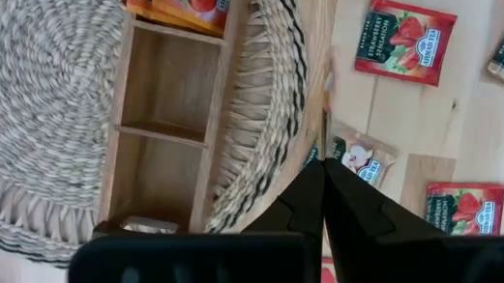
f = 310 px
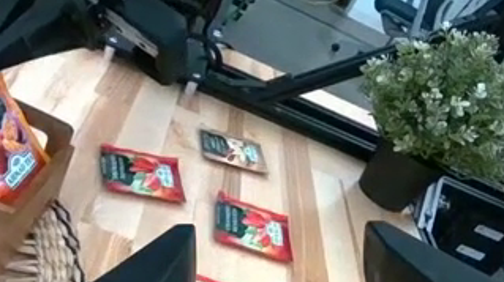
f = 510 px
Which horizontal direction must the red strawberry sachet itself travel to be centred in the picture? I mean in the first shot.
left
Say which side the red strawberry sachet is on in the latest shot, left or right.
left
